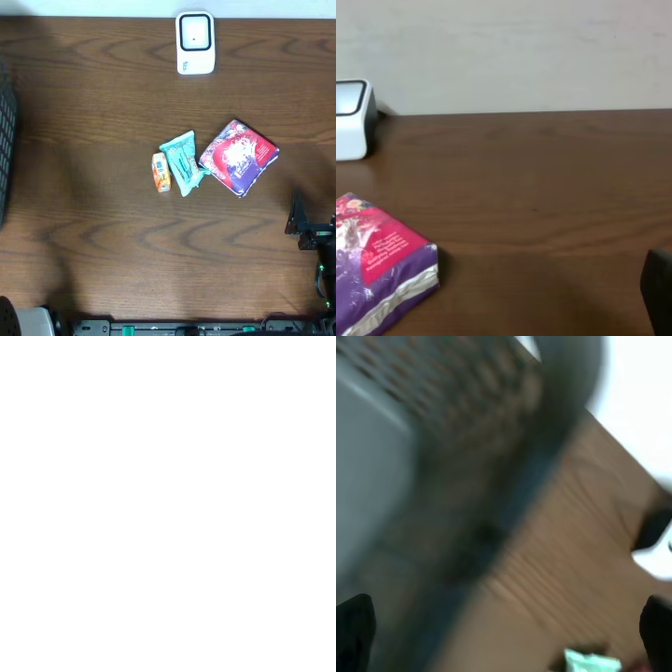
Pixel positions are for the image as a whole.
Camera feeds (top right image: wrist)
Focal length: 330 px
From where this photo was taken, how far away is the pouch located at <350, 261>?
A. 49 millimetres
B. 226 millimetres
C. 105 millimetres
B.
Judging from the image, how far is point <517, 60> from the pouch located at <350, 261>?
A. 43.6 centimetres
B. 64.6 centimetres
A.
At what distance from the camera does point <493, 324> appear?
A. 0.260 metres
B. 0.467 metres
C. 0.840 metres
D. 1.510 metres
A.
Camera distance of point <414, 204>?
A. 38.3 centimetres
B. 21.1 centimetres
A.
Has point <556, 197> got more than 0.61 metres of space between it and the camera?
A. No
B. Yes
A.
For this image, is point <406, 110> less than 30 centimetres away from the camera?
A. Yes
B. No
B.
